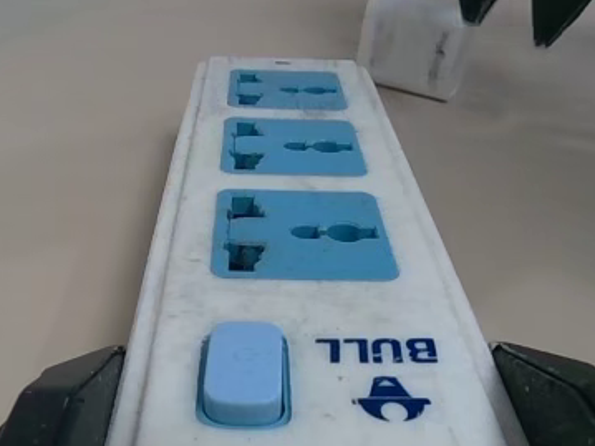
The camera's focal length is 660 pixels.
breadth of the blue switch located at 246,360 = 1.1 cm
